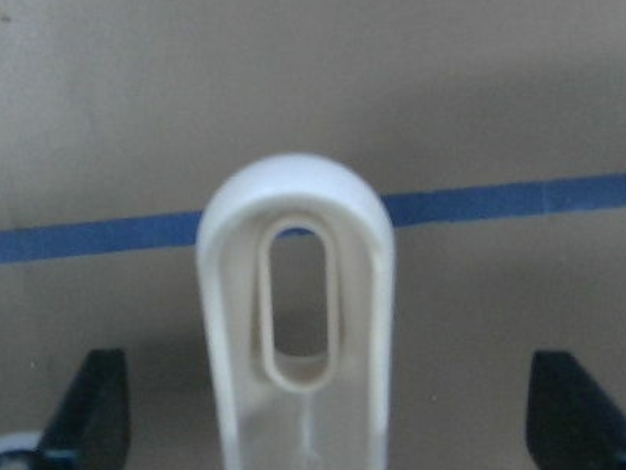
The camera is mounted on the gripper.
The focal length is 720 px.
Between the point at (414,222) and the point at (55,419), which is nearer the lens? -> The point at (55,419)
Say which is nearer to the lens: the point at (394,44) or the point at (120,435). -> The point at (120,435)
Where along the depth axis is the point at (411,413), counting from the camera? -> Approximately 22.1 centimeters
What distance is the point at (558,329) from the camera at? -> Approximately 21.5 centimeters
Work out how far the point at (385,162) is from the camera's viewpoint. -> Approximately 20.3 centimeters
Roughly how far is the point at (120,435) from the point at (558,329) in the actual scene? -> Approximately 13.3 centimeters
